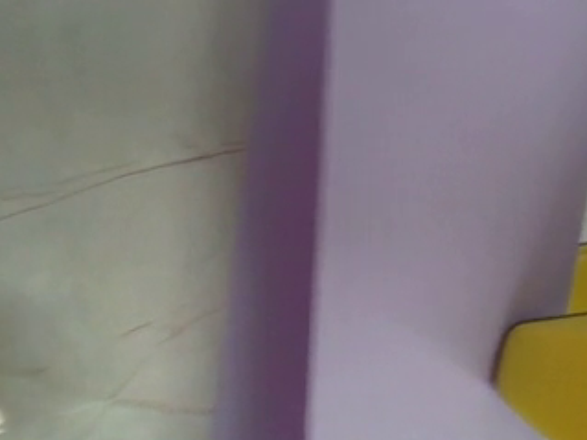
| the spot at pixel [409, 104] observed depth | 5 inches |
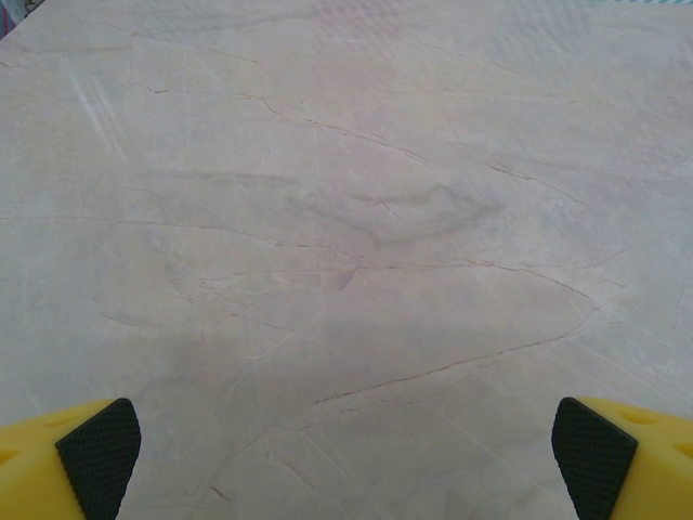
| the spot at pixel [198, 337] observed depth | 6 inches |
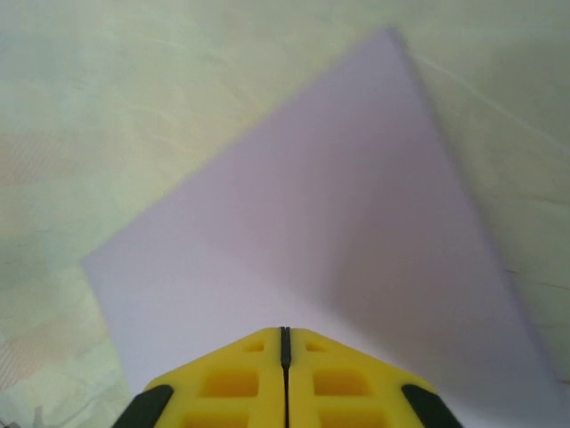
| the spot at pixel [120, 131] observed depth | 6 inches |
